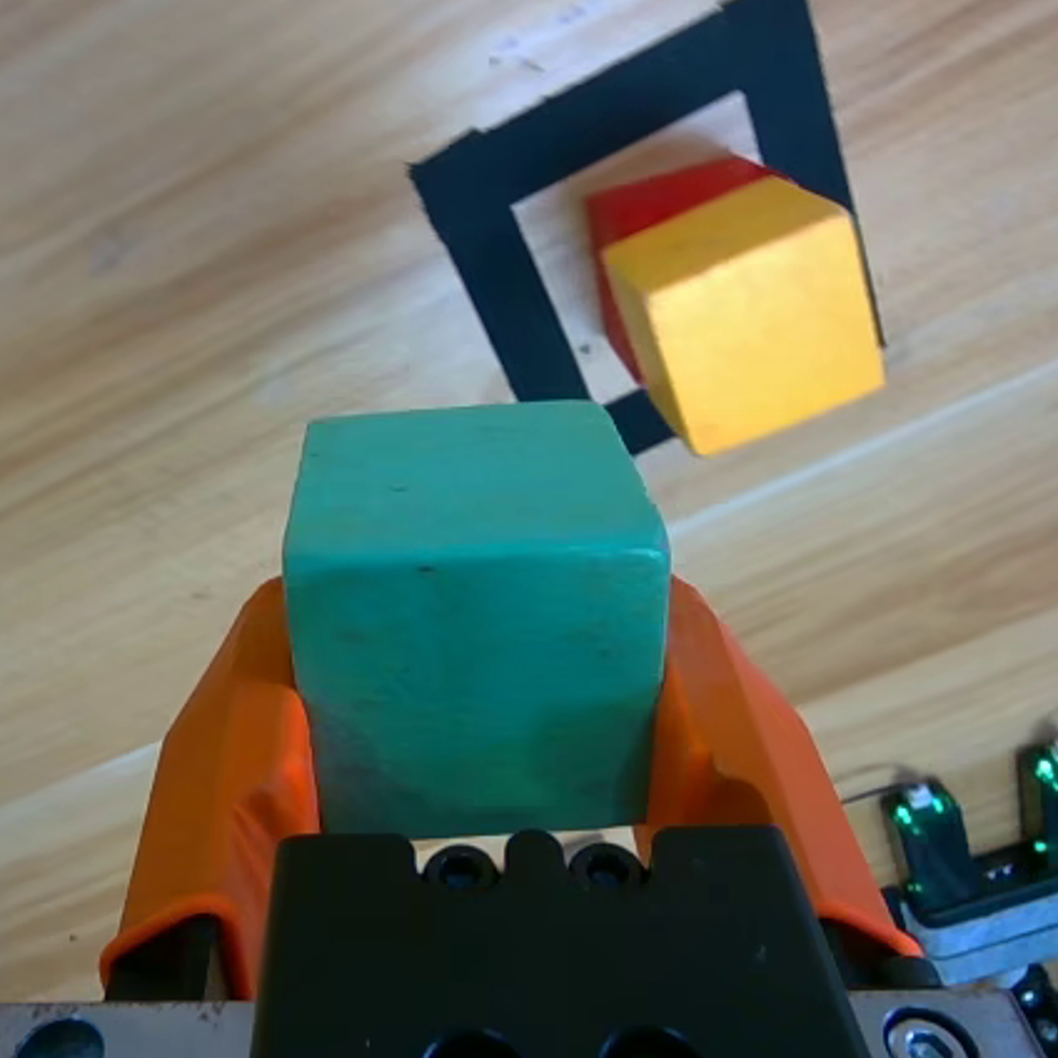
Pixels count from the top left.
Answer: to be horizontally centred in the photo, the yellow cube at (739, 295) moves left.
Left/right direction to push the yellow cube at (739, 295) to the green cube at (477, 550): left.
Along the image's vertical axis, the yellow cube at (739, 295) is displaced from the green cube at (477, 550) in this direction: up.
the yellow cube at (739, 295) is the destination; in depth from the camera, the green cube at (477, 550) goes farther
